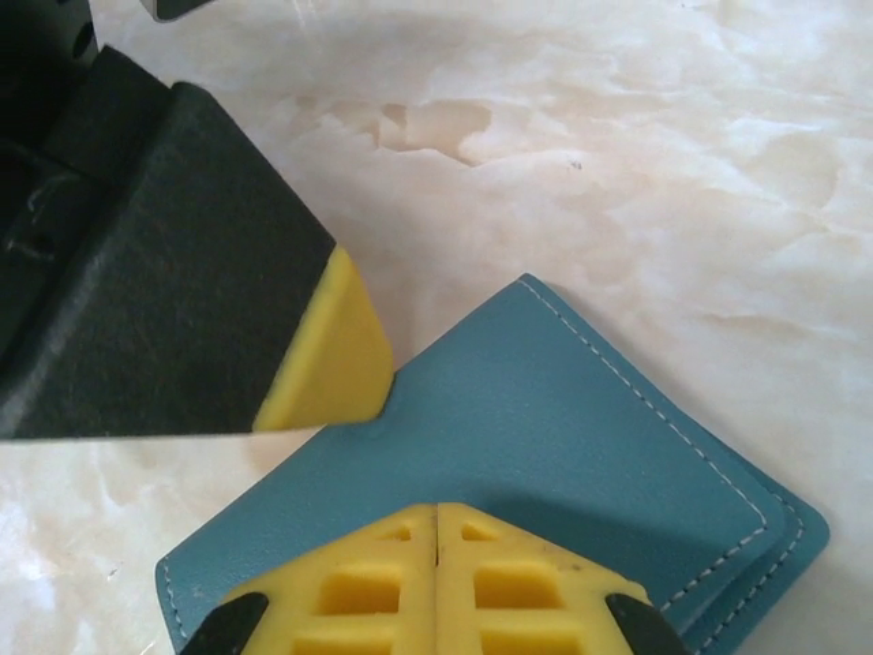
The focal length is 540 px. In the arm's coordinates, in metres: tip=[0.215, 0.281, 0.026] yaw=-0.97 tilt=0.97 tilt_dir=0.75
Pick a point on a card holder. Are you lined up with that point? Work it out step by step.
Card holder: pixel (520, 419)
Spot straight below the gripper: (462, 552)
Error right in the image ≈ 0.015 m
Error up in the image ≈ 0.022 m
Image right, in the arm's axes = (cos(yaw), sin(yaw)) = (cos(-0.97), sin(-0.97)) = (0.565, -0.825)
Image up, in the arm's axes = (-sin(yaw), cos(yaw)) = (0.825, 0.565)
Move = error right * image right + error up * image up = 0.015 * (0.565, -0.825) + 0.022 * (0.825, 0.565) = (0.027, 0.000) m
Goal = tip + move = (0.215, 0.281) + (0.027, 0.000) = (0.242, 0.281) m
Length of the move = sqrt(0.027^2 + 0.000^2) = 0.027 m
Lined up (within 0.02 m)? 0.027 >= 0.02, so no
